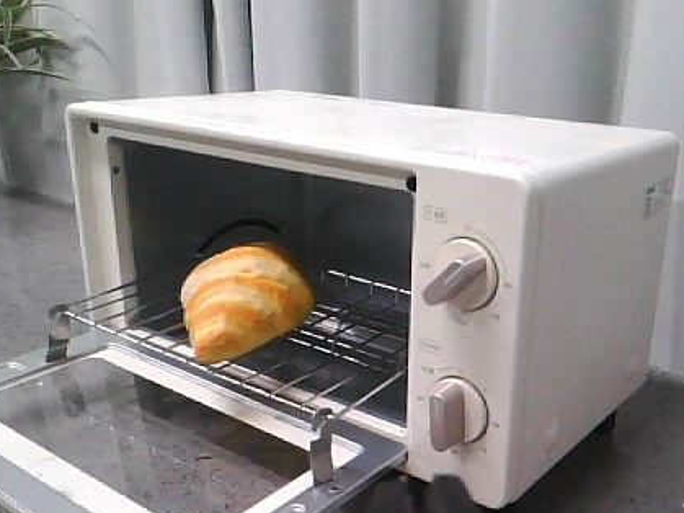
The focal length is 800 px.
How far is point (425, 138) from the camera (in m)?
0.452
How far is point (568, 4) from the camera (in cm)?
66.4
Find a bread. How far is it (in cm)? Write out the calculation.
Location: (245, 296)
Endpoints: (185, 324), (301, 272)
Size in pixels = sqrt((301 - 185)^2 + (324 - 272)^2) = 127 px
Actual size ≈ 7.9 cm
Distance = focal length * actual size / size in pixels = 800 * 7.9 / 127 = 49.8 cm
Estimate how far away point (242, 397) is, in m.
0.511
